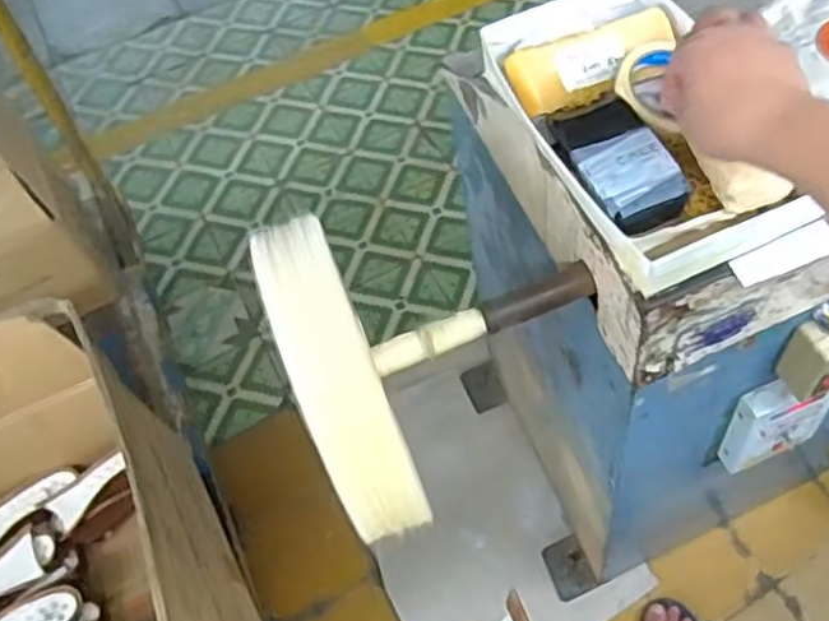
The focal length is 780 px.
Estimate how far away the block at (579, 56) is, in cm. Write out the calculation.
Endpoints: (509, 85), (678, 34)
Actual size: about 16.5 cm
Size in pixels = sqrt((678 - 509)^2 + (85 - 34)^2) = 177 px
Distance = focal length * actual size / size in pixels = 780 * 16.5 / 177 = 72.7 cm
